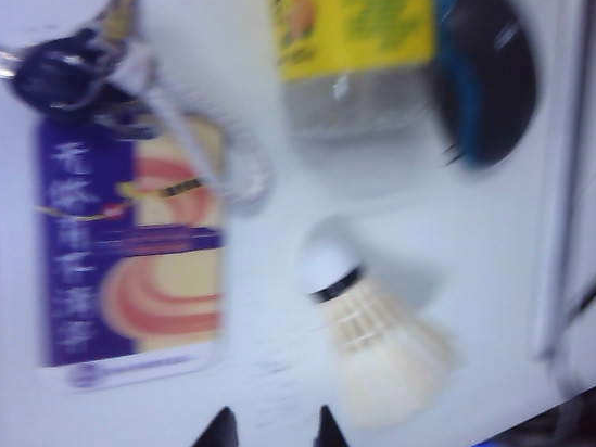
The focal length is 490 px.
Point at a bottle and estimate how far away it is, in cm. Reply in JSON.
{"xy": [353, 21], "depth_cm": 17.4}
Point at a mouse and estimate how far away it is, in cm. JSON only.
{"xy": [483, 76], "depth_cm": 23.5}
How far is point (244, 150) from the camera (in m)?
0.216
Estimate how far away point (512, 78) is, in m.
0.243
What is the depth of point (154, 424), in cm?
22.3
